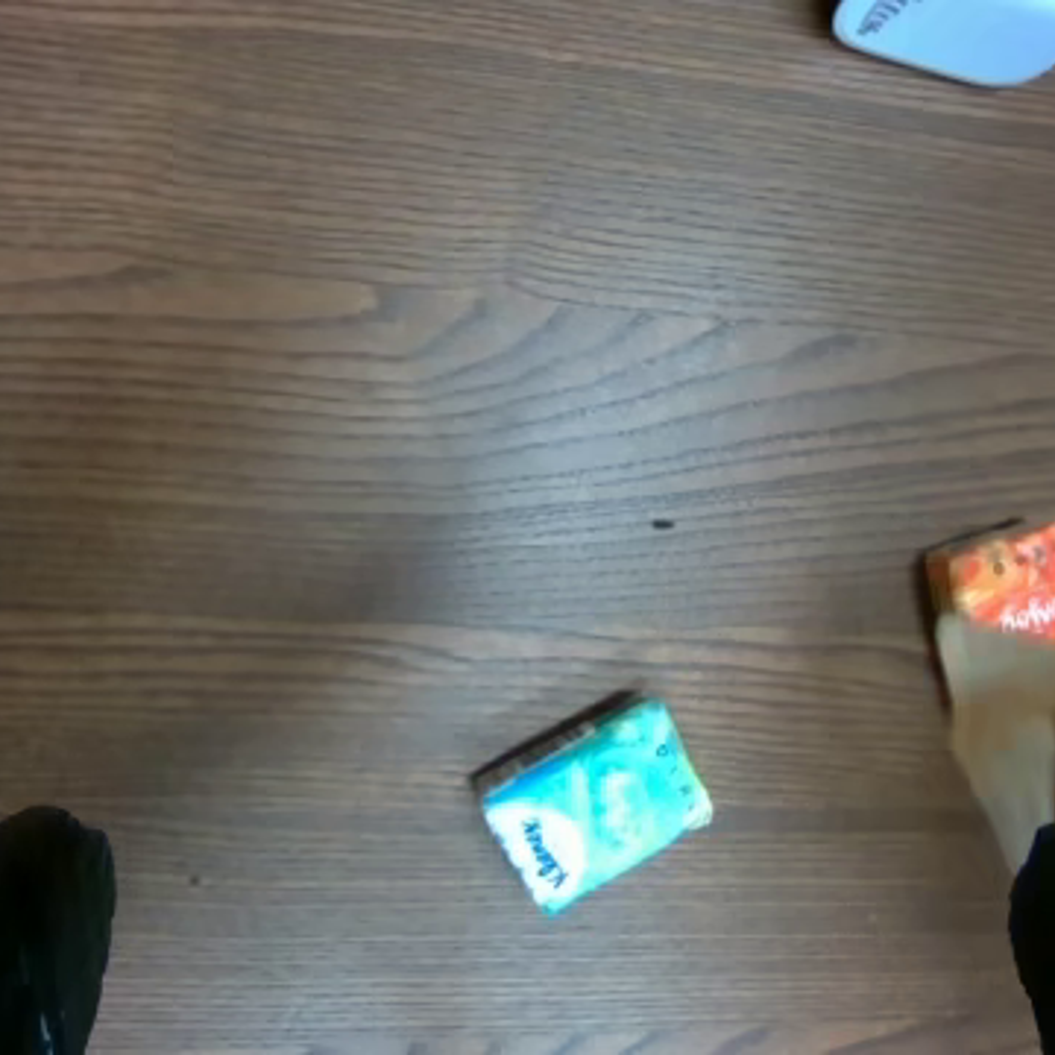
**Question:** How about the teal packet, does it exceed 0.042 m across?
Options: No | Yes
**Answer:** Yes

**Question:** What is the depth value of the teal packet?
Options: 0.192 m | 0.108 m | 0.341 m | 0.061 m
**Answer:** 0.341 m

